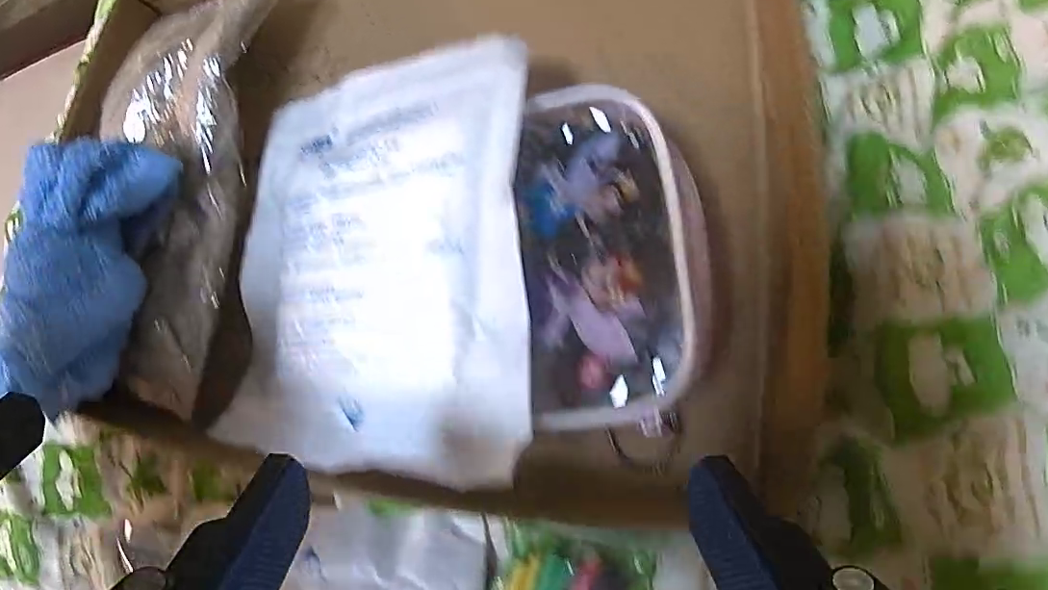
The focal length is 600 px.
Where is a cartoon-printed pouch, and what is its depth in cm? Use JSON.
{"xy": [613, 237], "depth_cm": 16.5}
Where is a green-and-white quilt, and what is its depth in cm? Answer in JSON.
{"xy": [966, 475], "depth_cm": 12.0}
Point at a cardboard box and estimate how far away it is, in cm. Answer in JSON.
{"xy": [677, 6], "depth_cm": 19.2}
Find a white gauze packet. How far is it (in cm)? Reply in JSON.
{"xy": [384, 289], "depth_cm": 17.6}
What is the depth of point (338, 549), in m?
0.19
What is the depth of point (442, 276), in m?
0.17
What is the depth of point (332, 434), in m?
0.18
